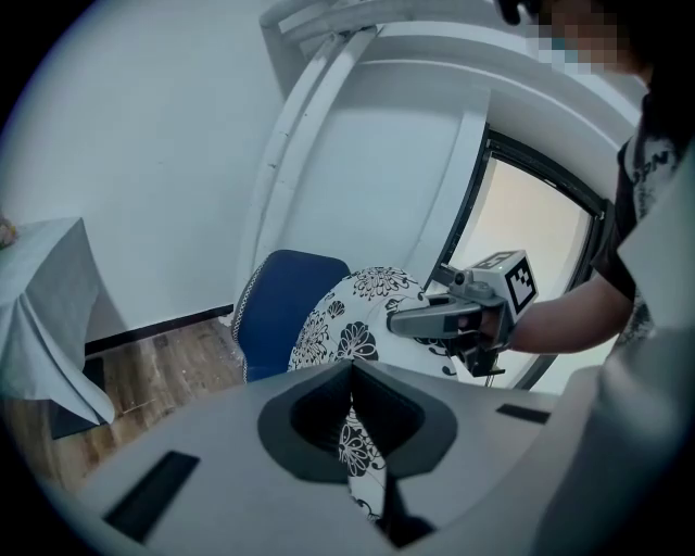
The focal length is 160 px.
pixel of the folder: Can't see any folder.
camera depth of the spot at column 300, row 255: 476mm.
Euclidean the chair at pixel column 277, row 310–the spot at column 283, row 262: 137mm.
